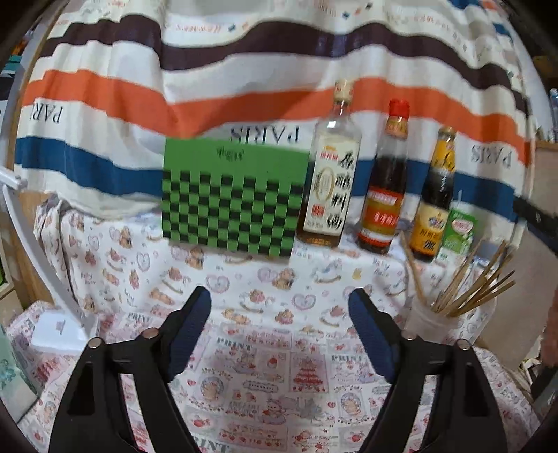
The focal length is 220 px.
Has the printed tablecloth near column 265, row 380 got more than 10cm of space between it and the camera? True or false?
true

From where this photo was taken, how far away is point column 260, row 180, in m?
0.233

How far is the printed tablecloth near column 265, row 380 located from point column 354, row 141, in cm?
34.1

